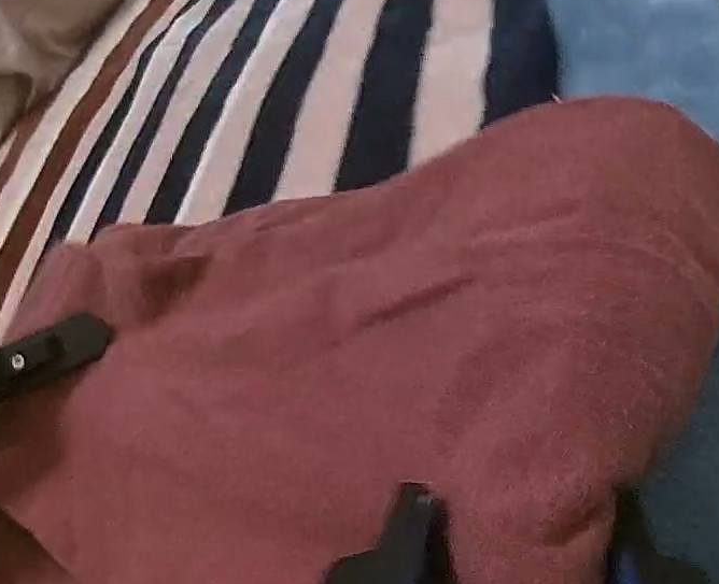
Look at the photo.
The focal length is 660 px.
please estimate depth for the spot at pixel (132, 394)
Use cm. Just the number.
20.5
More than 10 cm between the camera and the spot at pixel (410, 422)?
Yep
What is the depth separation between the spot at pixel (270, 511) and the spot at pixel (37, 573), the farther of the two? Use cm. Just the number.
4.3
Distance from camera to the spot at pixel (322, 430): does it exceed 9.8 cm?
Yep
